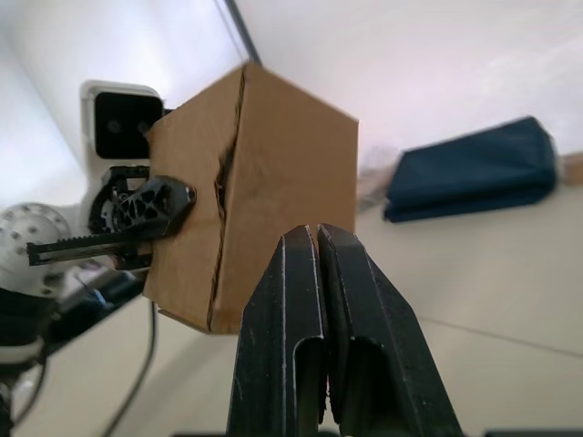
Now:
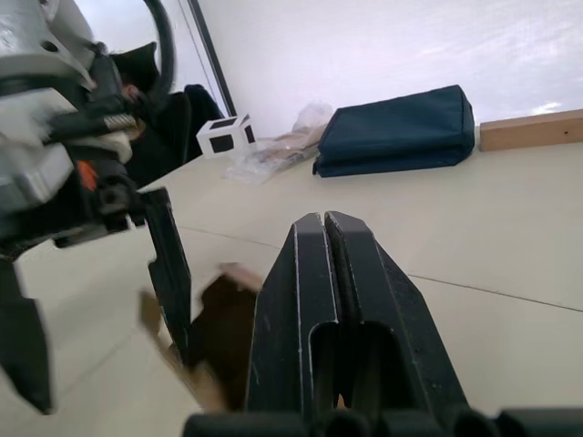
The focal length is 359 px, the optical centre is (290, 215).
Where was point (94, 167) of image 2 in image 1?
moved
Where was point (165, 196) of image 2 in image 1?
moved
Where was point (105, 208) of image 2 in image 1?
moved
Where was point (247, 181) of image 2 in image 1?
hidden
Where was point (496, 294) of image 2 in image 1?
out of view
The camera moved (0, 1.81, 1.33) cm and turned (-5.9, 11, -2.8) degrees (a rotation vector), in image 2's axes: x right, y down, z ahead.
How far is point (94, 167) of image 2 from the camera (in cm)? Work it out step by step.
In image 1: it moved, so can't triangulate
Estimated depth: about 16.1 cm
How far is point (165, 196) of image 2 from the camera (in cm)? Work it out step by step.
In image 1: it moved, so can't triangulate
Estimated depth: about 17.6 cm
